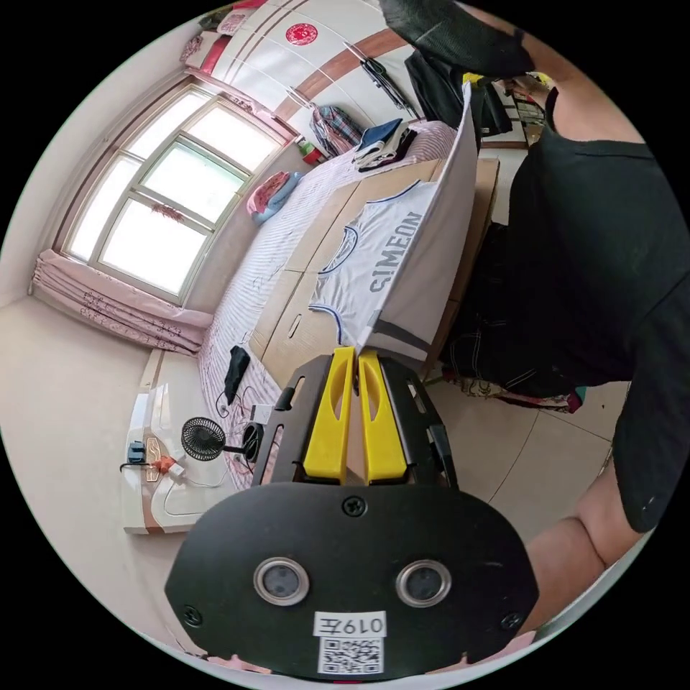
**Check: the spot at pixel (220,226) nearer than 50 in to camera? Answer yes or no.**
no

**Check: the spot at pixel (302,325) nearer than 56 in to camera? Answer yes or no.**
yes

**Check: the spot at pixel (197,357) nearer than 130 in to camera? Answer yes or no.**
yes

